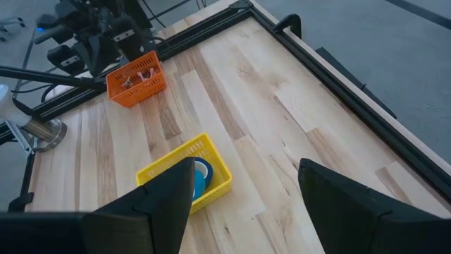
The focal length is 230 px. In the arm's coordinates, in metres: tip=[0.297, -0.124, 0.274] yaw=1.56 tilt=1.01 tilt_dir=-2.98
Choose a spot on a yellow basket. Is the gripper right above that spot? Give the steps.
Yellow basket: at (199, 147)
Where the gripper would land: (284, 252)
Gap right in the image ≈ -0.133 m
Gap up in the image ≈ 0.179 m
Image right, in the arm's axes = (cos(yaw), sin(yaw)) = (cos(1.56), sin(1.56)) = (0.011, 1.000)
Image up, in the arm's axes = (-sin(yaw), cos(yaw)) = (-1.000, 0.011)
Move = gap right × image right + gap up × image up = -0.133 × (0.011, 1.000) + 0.179 × (-1.000, 0.011) = (-0.180, -0.131) m
Target = tip + move = (0.297, -0.124) + (-0.180, -0.131) = (0.117, -0.255) m
Length of the move = √((-0.180)² + (-0.131)²) = 0.223 m
Lined up (within 0.02 m)? 0.223 ≥ 0.02, so no
